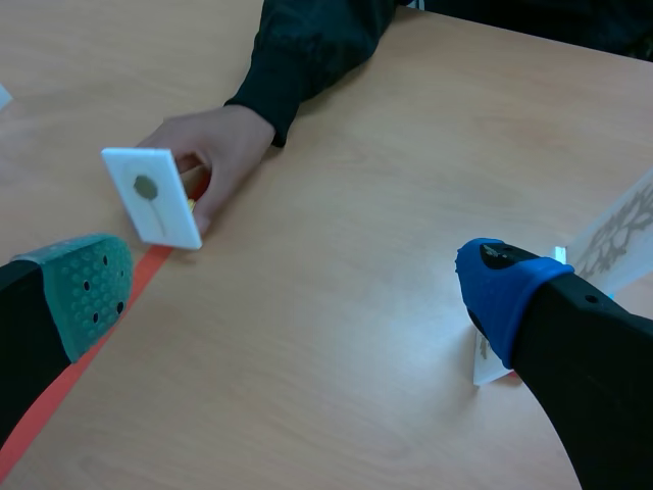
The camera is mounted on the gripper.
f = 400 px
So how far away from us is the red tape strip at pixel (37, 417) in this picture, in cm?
28.6 centimetres
